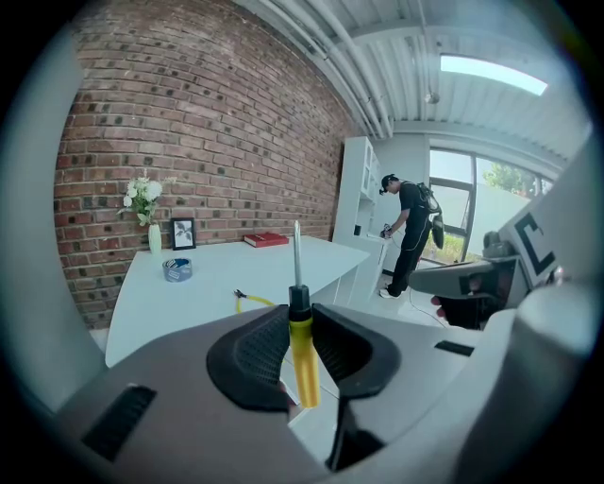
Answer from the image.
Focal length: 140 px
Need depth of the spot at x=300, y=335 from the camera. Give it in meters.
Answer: ~0.097 m.
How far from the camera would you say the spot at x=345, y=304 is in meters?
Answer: ~1.050 m.
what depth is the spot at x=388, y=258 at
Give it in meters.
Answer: ~2.299 m.
